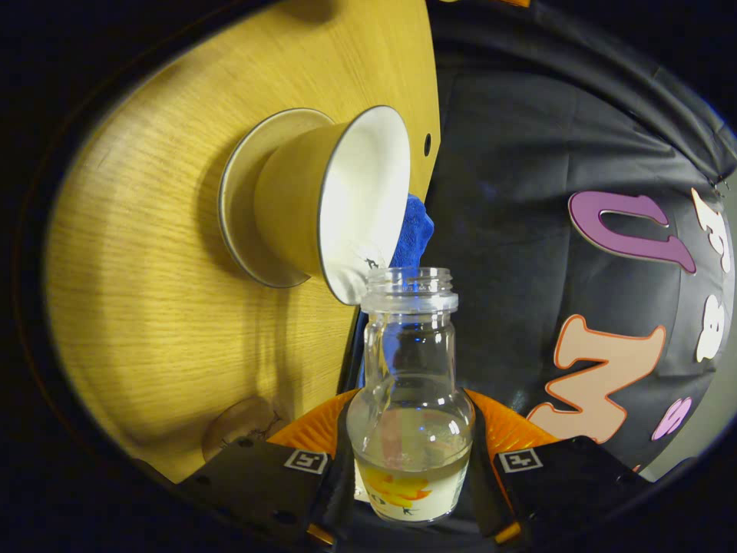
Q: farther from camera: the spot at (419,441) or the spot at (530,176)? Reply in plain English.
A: It's the spot at (530,176).
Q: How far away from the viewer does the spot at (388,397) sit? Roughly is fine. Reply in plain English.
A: I'd estimate 9 cm.
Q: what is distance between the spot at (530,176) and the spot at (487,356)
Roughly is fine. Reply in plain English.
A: About 46 cm.
